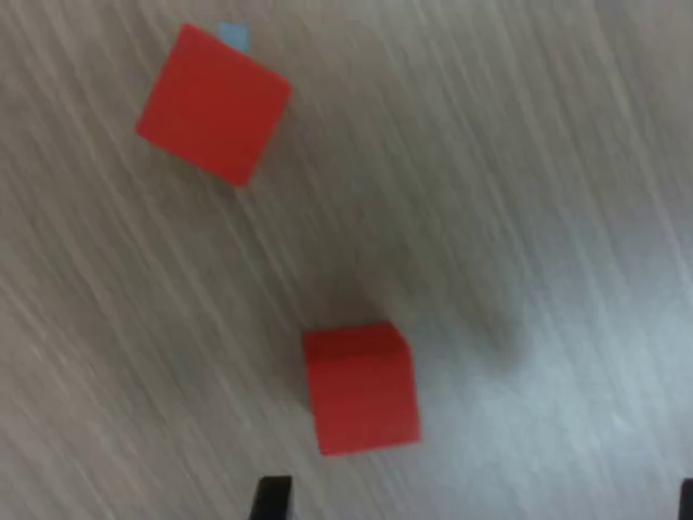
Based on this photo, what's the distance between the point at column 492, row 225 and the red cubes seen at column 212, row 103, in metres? Around 0.083 metres.
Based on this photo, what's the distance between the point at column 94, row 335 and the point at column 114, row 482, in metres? Around 0.042 metres.
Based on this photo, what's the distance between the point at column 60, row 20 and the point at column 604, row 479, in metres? Around 0.196 metres.
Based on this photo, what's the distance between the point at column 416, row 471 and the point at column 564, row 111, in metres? Around 0.109 metres.
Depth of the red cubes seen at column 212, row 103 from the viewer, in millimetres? I'd estimate 141 millimetres.
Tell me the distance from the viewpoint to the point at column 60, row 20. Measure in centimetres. Depth: 15.9 centimetres.
